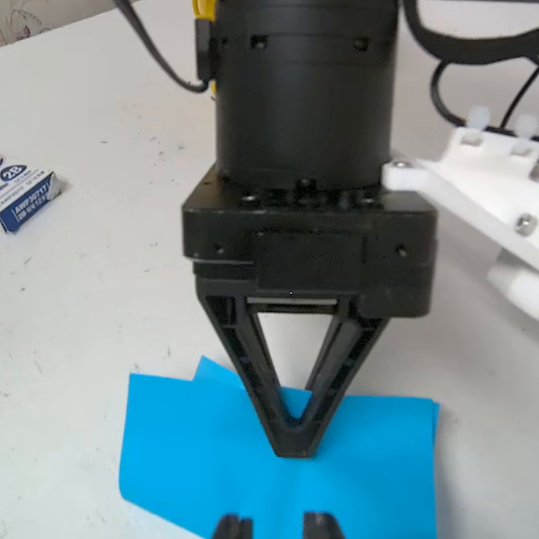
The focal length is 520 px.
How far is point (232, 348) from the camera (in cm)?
17.1
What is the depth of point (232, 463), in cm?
21.0
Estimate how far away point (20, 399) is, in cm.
24.4
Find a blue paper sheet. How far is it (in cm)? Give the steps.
Pixel: (202, 468)
Endpoints: (124, 437), (434, 493)
Size in pixels = sqrt((434 - 124)^2 + (493 - 437)^2) = 315 px
True size ≈ 12.6 cm
Depth = focal length * true size / size in pixels = 520 * 12.6 / 315 = 20.8 cm
